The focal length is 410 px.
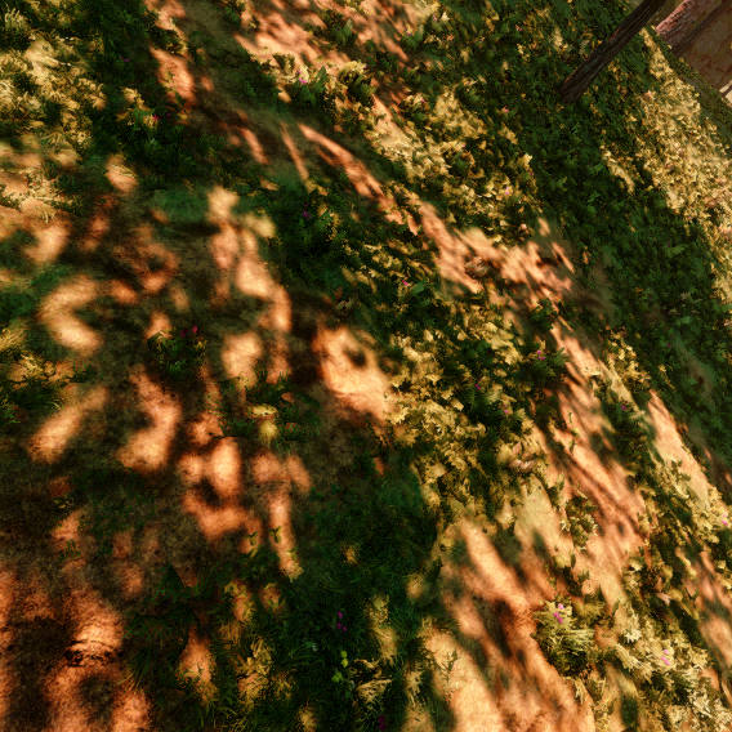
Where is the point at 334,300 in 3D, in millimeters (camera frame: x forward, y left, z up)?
(5213, 390, 836)

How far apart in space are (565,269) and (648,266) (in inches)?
148

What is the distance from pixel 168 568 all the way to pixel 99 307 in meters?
2.35

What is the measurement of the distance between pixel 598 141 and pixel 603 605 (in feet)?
38.1

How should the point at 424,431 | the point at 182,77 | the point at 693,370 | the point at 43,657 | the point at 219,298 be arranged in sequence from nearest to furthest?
the point at 43,657 → the point at 219,298 → the point at 424,431 → the point at 182,77 → the point at 693,370

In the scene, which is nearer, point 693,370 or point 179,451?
point 179,451

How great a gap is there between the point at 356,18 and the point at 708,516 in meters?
11.6

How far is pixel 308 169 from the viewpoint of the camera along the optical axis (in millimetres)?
6136

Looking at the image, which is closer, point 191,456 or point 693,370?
point 191,456

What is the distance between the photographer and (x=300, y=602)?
3556 millimetres

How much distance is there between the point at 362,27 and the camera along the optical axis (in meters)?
8.49

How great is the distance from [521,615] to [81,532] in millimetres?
4194

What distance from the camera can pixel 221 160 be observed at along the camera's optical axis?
5296mm

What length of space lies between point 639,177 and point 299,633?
1389 centimetres

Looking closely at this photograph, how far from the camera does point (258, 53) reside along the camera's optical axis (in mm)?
6664

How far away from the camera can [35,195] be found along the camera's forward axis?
3999 millimetres

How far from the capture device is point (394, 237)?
21.0 ft

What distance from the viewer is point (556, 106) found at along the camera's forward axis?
10974 millimetres

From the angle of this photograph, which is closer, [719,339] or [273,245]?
[273,245]

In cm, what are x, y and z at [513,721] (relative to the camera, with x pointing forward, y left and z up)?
(391, -138, -328)

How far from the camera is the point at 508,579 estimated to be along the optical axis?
4.57 m

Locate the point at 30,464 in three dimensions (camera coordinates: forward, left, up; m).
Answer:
(3.14, 2.44, -0.71)

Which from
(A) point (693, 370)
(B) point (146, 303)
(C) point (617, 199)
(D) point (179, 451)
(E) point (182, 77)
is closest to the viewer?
(D) point (179, 451)
